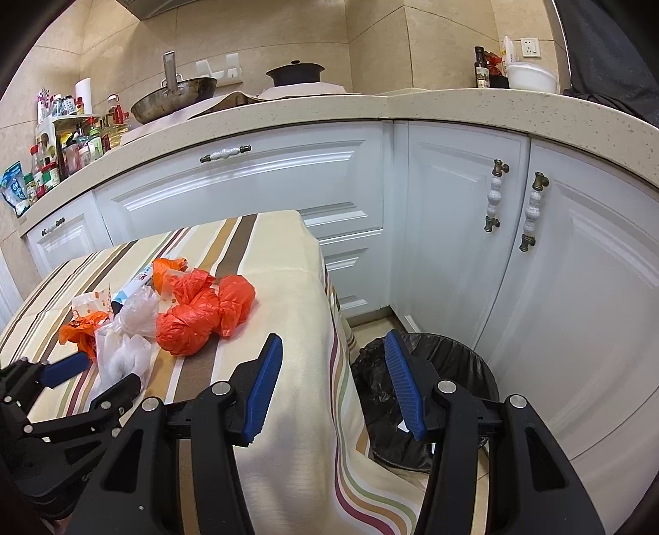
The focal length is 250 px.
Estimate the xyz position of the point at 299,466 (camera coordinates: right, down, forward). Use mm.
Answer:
(-18, 102, 106)

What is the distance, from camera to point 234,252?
12.50 inches

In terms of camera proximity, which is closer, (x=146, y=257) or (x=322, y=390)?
(x=322, y=390)

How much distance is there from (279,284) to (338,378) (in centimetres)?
10.8

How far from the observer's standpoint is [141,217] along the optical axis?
0.49 m

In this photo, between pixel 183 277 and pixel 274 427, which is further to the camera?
pixel 183 277

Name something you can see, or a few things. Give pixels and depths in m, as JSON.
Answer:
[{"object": "bin", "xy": [457, 354], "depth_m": 0.429}]

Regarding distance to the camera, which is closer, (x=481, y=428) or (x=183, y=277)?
(x=481, y=428)

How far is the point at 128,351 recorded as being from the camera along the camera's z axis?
14.0 cm

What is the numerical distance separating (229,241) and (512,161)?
44.2 centimetres

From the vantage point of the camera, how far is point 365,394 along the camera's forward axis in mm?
435

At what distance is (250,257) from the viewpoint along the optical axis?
30.1 cm

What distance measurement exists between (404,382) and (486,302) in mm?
423

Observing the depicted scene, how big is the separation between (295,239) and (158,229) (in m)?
0.44

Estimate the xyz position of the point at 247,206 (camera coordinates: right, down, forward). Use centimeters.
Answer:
(-20.8, -17.1, 57.4)

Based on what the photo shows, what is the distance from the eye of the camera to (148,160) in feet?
1.37

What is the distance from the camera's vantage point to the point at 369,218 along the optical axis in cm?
69.7

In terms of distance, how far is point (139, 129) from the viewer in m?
0.49
